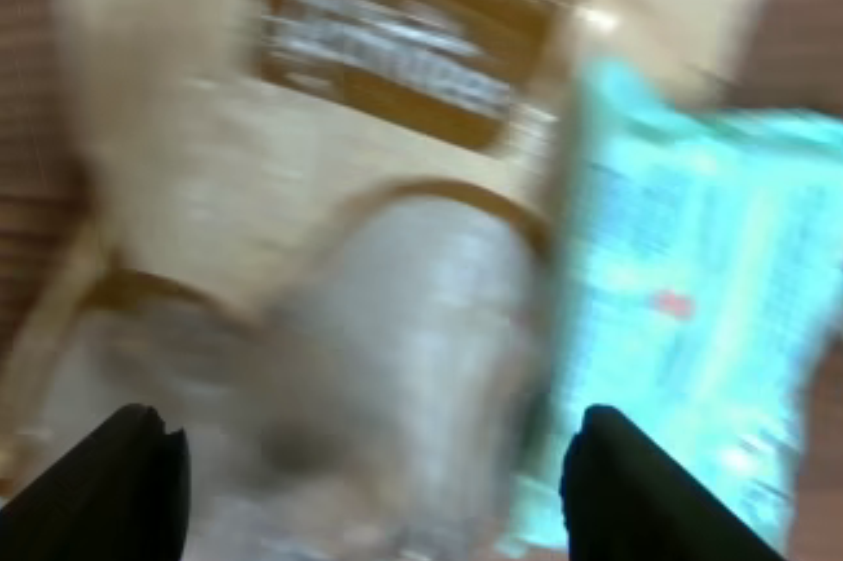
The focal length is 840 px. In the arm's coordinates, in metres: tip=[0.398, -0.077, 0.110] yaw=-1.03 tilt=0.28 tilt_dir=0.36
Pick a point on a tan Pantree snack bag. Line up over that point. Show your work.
Tan Pantree snack bag: at (340, 1)
Where the gripper would land: (322, 242)
Error right in the picture ~ 0.003 m
Error up in the picture ~ 0.050 m
Picture right, in the arm's axes = (cos(yaw), sin(yaw)) = (cos(-1.03), sin(-1.03)) = (0.515, -0.857)
Picture up, in the arm's axes = (-sin(yaw), cos(yaw)) = (0.857, 0.515)
Move = error right * picture right + error up * picture up = 0.003 * (0.515, -0.857) + 0.050 * (0.857, 0.515) = (0.044, 0.023) m
New position = tip + move = (0.398, -0.077) + (0.044, 0.023) = (0.442, -0.054) m
Length of the move = sqrt(0.044**2 + 0.023**2) = 0.050 m
Lined up to begin with (within 0.02 m)? 0.050 >= 0.02, so no
